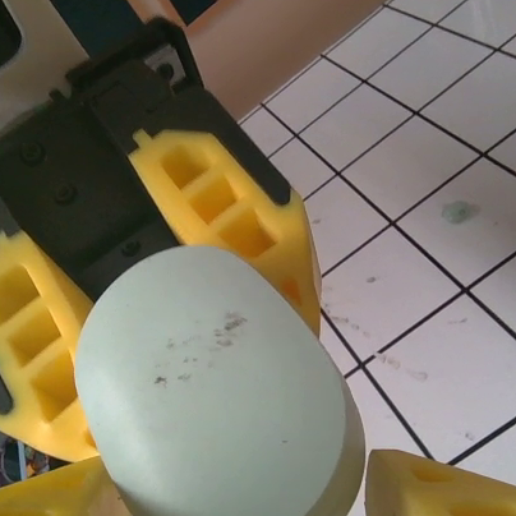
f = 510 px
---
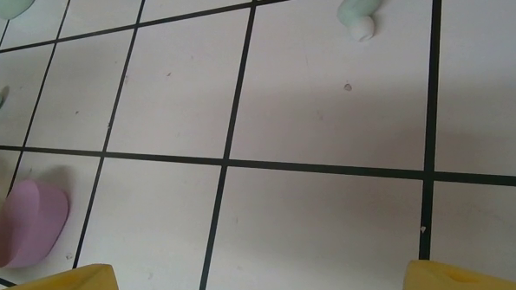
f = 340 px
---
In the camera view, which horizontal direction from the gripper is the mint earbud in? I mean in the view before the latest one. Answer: Right.
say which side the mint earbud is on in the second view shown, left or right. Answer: Right.
